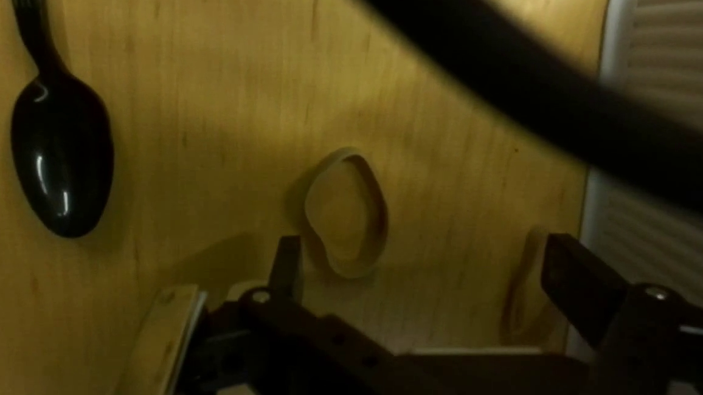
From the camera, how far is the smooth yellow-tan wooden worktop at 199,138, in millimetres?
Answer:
172
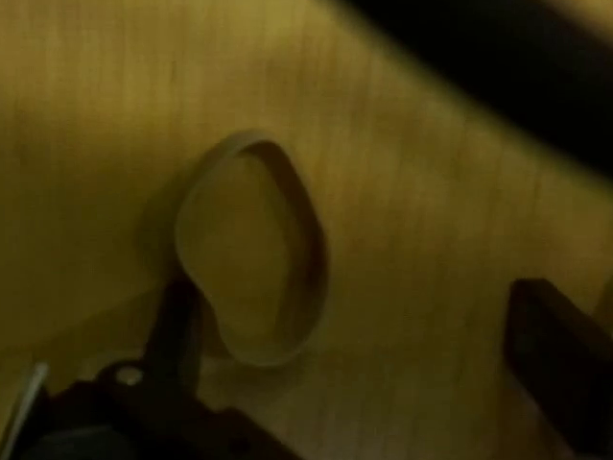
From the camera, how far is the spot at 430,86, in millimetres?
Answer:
154
